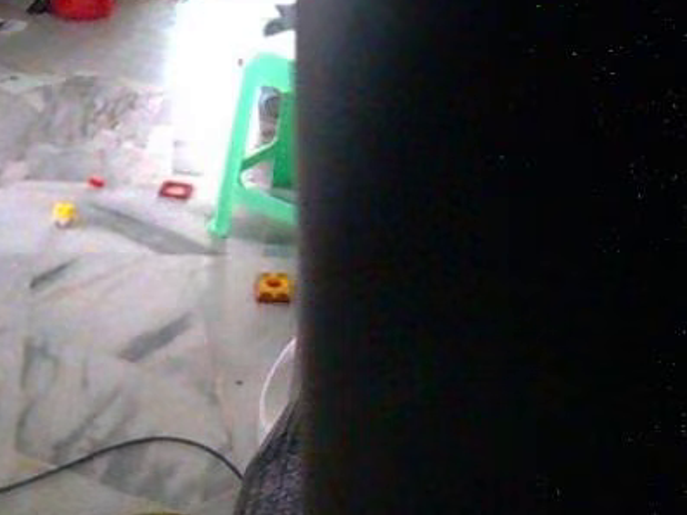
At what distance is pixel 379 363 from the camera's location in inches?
2.20

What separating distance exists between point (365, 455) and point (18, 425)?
1.079 meters

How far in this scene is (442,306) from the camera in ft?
0.178

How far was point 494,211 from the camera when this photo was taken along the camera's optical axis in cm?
5.2

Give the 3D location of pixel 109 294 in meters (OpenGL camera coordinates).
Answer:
(-0.416, -0.067, -1.276)

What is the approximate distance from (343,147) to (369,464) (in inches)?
1.02

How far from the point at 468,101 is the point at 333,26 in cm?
1.1

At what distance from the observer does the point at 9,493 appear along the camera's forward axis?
91.9 cm

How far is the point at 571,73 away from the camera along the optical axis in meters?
0.051

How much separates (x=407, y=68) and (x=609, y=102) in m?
0.015

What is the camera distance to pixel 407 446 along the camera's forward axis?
0.058 metres

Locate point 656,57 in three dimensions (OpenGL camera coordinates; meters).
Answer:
(0.023, 0.014, -0.050)

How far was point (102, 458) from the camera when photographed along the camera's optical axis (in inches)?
38.50

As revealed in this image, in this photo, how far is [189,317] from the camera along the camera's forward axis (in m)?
1.248

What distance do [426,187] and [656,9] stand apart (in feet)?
0.068

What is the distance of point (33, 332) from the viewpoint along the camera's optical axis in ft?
3.840

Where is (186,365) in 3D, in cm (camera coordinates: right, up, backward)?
(-25.3, -17.5, -114.8)
